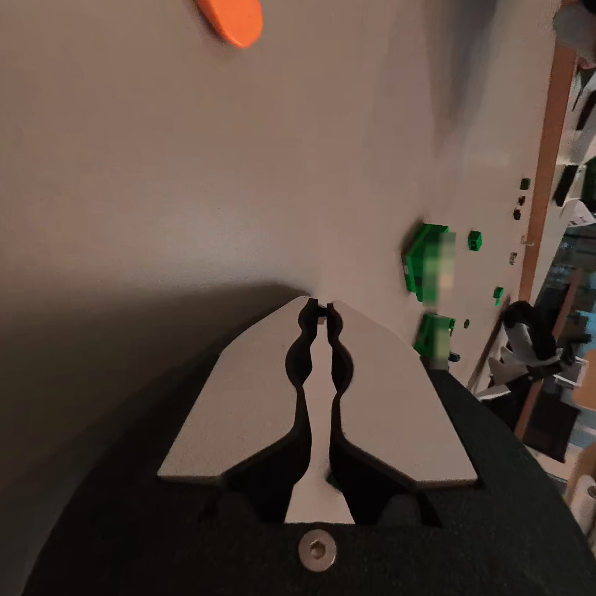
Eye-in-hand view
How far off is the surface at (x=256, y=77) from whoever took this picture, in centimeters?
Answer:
Somewhere near 10.3 centimeters.
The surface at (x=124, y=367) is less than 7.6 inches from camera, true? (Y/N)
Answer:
Y.
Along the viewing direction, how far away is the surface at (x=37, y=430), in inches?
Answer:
The depth is 3.2 inches.
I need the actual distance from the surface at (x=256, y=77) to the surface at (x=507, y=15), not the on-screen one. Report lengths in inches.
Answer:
9.0 inches or so.
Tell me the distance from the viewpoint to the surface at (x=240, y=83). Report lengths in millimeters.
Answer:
100 millimeters, roughly.
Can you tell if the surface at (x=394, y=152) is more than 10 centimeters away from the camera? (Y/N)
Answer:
Y.
